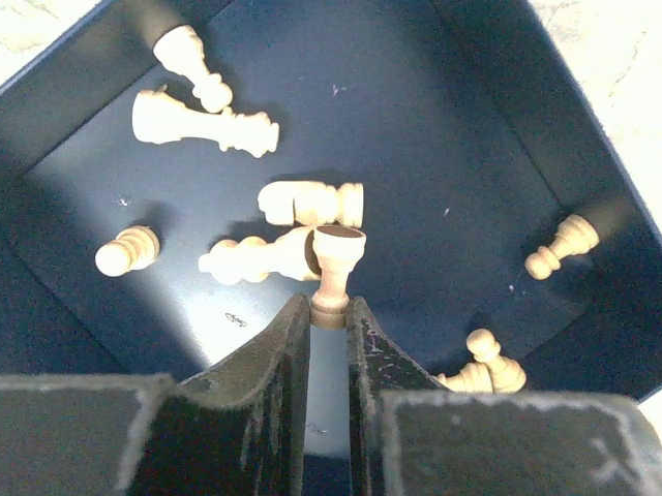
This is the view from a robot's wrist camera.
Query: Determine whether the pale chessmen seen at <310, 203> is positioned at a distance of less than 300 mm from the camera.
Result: yes
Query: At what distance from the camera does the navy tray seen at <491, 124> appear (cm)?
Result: roughly 17.1 cm
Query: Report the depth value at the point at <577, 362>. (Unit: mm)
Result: roughly 167 mm
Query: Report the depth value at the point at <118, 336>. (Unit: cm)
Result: roughly 18.5 cm
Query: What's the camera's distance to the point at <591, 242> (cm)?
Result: roughly 16.6 cm
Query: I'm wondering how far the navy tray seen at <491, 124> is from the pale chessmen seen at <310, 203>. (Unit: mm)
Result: roughly 77 mm
